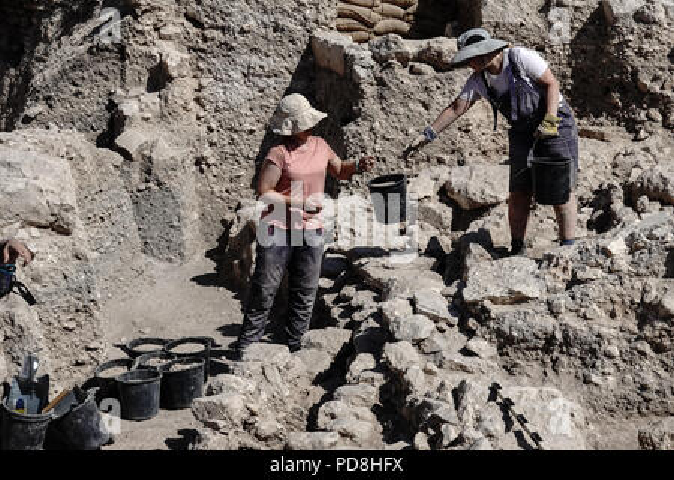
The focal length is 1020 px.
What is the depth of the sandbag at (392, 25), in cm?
884.4
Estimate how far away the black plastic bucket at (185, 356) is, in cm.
675.4
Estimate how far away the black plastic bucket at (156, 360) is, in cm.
658.2
